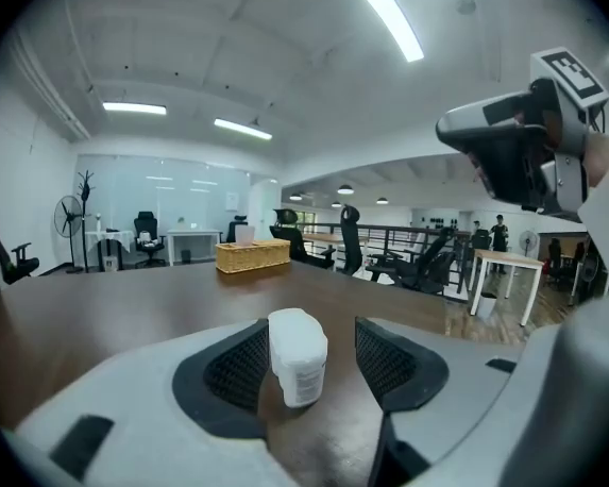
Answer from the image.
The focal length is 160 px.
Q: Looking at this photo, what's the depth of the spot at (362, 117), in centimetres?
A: 256.8 centimetres
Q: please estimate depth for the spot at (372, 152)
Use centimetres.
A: 255.9 centimetres
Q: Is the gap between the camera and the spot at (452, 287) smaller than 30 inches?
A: no
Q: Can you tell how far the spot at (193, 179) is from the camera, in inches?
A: 126.6 inches
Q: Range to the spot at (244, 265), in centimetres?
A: 57.4 centimetres
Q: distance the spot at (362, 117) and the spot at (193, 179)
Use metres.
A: 3.919 metres
